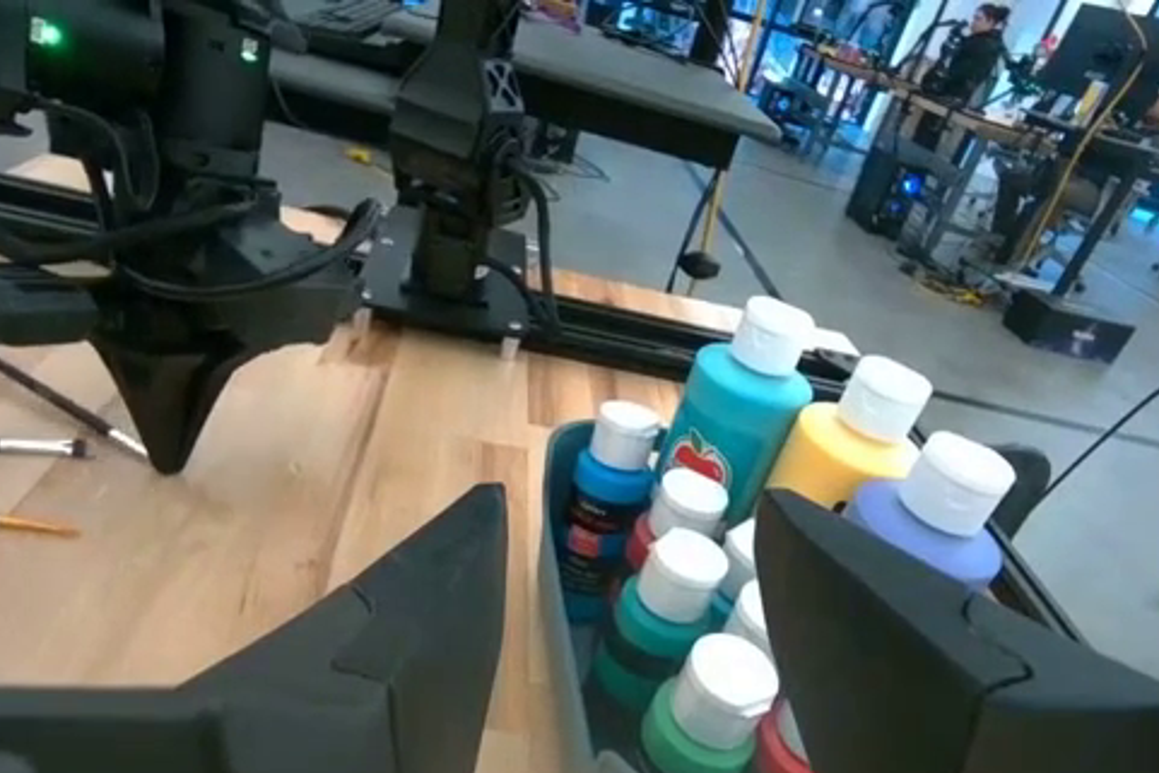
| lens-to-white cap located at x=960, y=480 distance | 235 mm |
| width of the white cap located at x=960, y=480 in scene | 26 mm |
